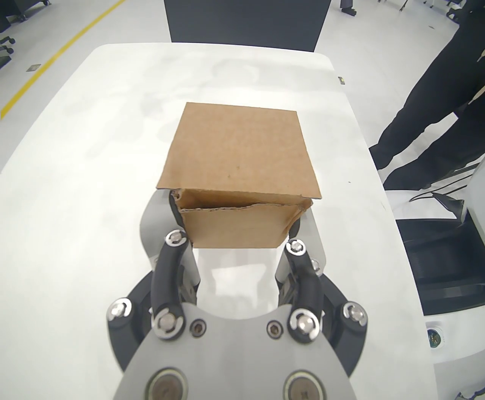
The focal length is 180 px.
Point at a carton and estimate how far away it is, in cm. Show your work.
Pixel: (238, 170)
Opposite edges: (162, 173), (317, 183)
Size in pixels = √((317 − 162)² + (183 − 173)²) = 155 px
Actual size ≈ 8.0 cm
Distance from the camera = focal length × actual size / size in pixels = 180 × 8.0 / 155 = 9.3 cm
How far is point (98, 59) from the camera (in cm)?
39.6
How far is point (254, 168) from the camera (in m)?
0.096
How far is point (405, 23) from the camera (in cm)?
275.4
